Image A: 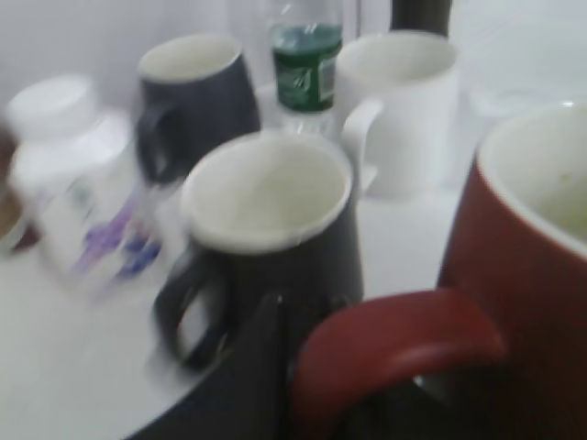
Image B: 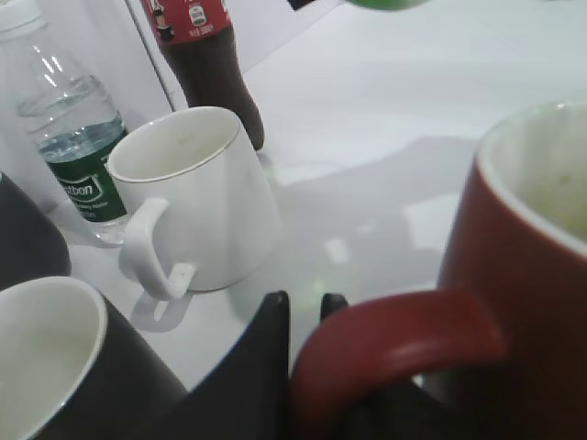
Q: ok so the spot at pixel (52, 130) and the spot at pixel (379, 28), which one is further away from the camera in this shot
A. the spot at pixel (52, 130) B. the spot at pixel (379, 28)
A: B
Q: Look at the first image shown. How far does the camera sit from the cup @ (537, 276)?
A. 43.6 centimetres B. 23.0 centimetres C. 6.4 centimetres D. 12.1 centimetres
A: C
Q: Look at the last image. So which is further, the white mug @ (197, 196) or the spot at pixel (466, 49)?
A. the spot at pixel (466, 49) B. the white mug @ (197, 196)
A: A
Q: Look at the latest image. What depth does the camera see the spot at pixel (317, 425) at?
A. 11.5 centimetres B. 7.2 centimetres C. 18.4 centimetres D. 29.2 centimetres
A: B
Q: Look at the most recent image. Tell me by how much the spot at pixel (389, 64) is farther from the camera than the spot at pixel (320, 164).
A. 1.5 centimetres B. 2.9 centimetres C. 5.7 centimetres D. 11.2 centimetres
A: D
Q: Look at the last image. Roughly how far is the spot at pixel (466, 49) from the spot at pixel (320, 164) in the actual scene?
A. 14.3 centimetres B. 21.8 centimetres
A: B
